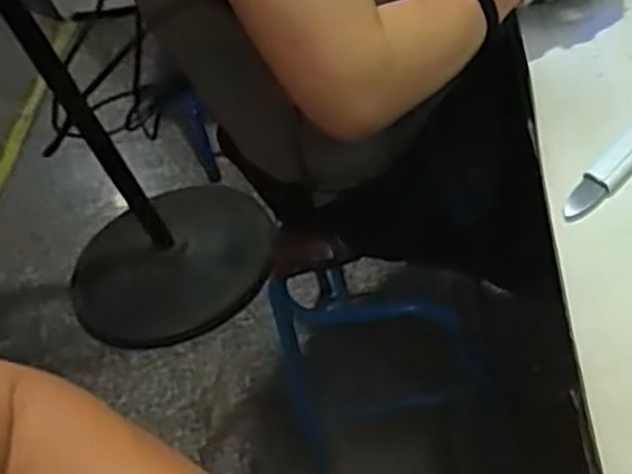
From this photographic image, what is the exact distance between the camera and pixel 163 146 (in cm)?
191.6

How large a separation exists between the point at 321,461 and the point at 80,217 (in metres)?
0.836

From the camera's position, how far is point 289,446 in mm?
1393

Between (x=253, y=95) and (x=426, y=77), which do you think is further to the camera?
(x=253, y=95)

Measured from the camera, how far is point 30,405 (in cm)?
39.0

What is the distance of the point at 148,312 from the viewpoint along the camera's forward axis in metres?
1.646

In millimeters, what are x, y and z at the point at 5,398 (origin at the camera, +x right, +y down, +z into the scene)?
(-130, 72, 386)

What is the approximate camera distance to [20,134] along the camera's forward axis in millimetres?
2065

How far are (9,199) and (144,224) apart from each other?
0.418 metres

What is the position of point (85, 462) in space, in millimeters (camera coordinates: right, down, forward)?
(-95, 99, 373)

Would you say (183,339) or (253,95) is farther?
(183,339)

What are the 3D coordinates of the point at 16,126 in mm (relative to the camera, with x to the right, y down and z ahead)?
(-670, -259, 2060)

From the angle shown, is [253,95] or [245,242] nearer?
[253,95]

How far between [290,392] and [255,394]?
0.068 metres

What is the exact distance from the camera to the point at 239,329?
154.3 centimetres

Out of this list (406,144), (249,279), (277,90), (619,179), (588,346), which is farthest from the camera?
(249,279)

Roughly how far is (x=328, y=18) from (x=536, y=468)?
89.6 centimetres

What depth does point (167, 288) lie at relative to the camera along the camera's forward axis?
1.649 m

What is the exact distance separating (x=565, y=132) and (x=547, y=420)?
0.718 m

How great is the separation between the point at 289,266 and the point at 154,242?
2.575ft

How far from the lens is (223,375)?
155.4cm

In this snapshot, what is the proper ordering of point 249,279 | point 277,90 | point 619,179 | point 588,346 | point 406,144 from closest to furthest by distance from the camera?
point 588,346 < point 619,179 < point 277,90 < point 406,144 < point 249,279

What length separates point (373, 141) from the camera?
789mm
